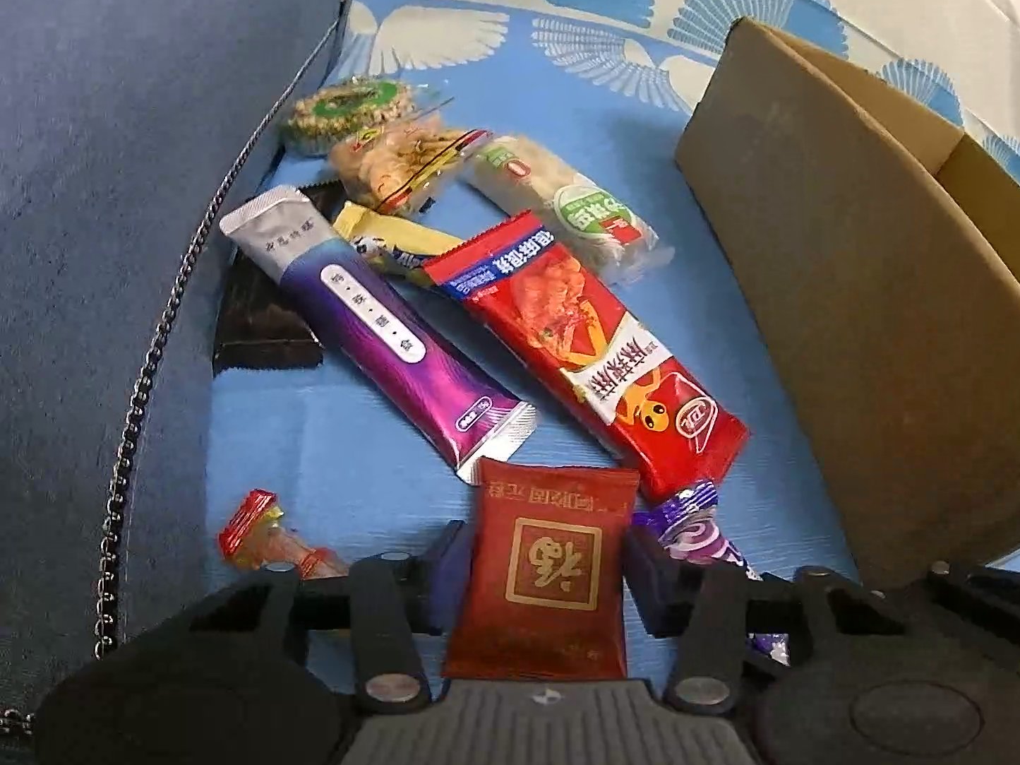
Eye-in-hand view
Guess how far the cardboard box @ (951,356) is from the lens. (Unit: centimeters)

Approximately 14.9cm

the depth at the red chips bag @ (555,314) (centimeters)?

Approximately 19.9cm

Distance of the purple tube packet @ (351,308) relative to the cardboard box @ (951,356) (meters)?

Approximately 0.222m

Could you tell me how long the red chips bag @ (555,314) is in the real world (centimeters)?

Approximately 13.3cm

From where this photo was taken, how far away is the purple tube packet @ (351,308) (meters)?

Approximately 0.182m

